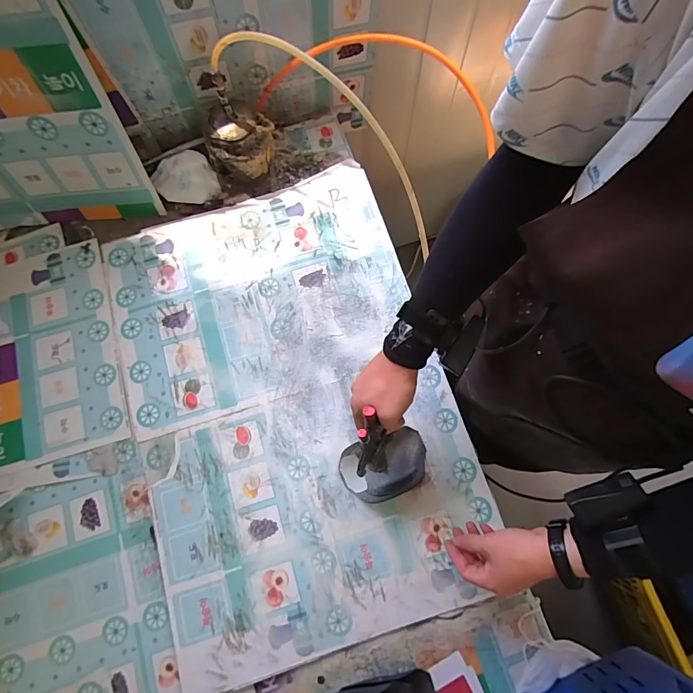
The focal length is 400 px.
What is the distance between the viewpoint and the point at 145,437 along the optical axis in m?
0.681

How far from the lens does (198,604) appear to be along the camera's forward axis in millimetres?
615

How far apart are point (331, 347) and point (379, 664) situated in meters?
0.495

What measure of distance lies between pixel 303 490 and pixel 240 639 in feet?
0.754

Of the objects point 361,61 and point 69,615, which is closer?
point 69,615

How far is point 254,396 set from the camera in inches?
27.30

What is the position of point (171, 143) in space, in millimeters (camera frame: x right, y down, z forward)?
(-347, -403, 786)

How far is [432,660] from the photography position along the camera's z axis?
59.6 cm

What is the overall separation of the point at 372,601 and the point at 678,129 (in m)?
0.662

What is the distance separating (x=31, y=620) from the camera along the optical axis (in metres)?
0.621

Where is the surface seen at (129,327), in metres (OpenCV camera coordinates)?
(-0.398, -0.035, 0.728)

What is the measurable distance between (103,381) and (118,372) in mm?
30

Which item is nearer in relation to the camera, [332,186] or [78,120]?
[78,120]

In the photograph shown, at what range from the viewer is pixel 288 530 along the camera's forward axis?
63.8 cm

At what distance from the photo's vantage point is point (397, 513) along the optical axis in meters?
0.644

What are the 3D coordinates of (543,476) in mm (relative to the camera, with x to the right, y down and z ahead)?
(419, 275, 843)

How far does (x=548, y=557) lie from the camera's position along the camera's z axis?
441 millimetres

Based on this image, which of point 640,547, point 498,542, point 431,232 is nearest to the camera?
point 640,547

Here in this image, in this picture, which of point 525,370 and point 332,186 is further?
point 332,186

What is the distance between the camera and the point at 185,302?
732 mm

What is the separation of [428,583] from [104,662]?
50.8 cm

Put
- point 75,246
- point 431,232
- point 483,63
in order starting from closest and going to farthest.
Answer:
point 75,246, point 483,63, point 431,232

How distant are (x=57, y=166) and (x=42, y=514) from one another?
0.593 meters
